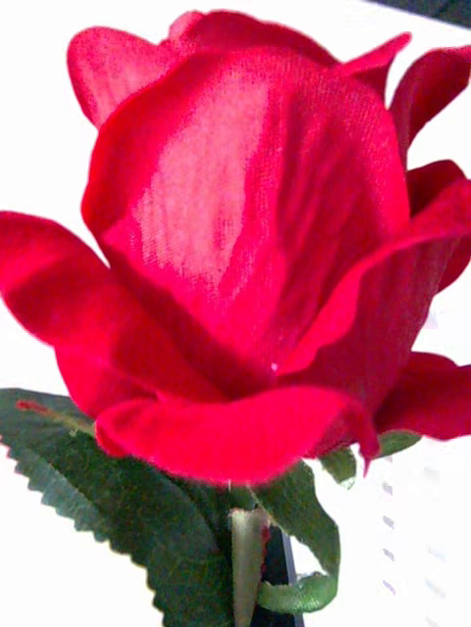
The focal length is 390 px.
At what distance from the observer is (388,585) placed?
0.920 ft

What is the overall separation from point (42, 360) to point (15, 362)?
17 mm

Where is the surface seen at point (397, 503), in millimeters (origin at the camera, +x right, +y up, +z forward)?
(118, -133, 270)

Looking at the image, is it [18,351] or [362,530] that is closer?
[18,351]

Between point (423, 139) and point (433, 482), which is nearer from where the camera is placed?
point (433, 482)

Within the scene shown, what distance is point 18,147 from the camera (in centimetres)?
23.6

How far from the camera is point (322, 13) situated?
0.988ft

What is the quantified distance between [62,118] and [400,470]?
0.33m

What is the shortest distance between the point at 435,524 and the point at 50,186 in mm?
325

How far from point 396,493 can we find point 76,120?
0.33m

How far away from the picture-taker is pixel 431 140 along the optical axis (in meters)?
0.34

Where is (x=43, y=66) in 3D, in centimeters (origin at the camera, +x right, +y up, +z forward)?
(-11.8, 15.7, 24.0)

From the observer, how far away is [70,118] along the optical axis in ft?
0.80

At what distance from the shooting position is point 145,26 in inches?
10.21

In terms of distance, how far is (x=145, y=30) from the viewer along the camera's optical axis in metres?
0.26

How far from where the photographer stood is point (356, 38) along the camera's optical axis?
0.31 meters

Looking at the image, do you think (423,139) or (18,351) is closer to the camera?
(18,351)
